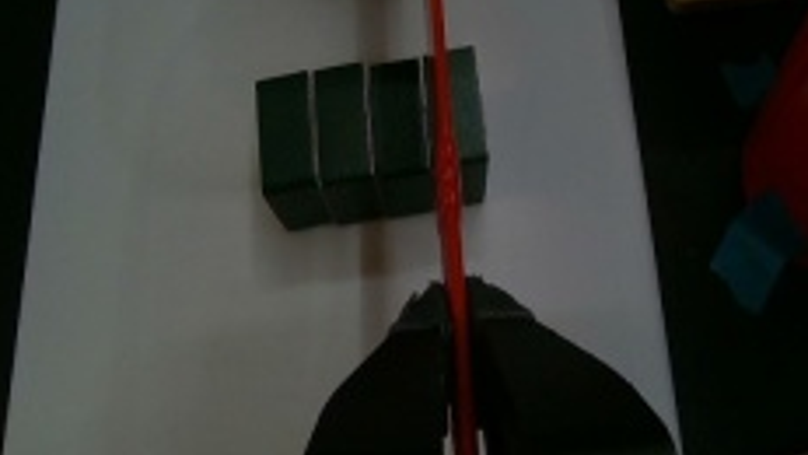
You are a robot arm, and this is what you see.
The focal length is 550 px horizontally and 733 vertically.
Q: I'd like to know the width of the block seen at 285,120.
A: 2.2 cm
Q: How far back from the lens is the block seen at 285,120?
A: 21.7 cm
Q: Depth of the white cutting board seen at 180,351 from the viewer?
A: 23.5 cm
